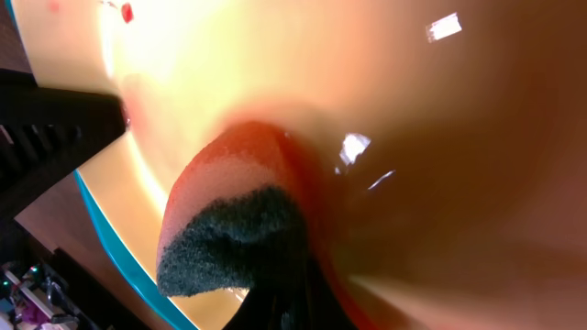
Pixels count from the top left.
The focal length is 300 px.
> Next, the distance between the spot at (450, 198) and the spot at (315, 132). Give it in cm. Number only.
3.4
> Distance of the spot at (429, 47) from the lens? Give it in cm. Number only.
5.5
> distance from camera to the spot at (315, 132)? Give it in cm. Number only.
7.1
